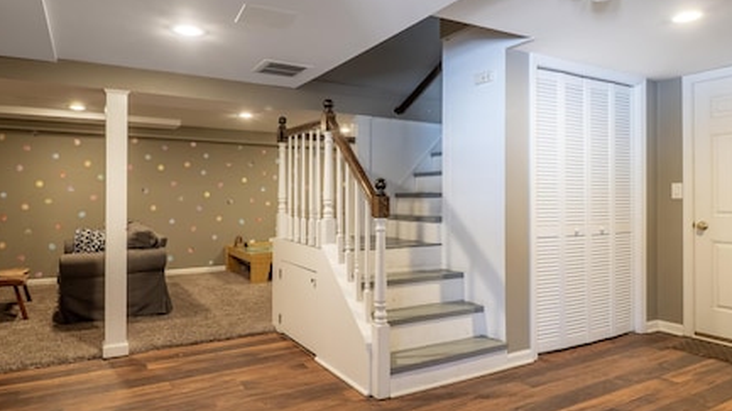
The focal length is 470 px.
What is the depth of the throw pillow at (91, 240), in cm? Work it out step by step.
Endpoints: (72, 241), (105, 241)
Real span: about 36.5 cm
Span in pixels = 105 - 72 = 33 px
Distance = focal length * real span / span in pixels = 470 * 36.5 / 33 = 519.8 cm
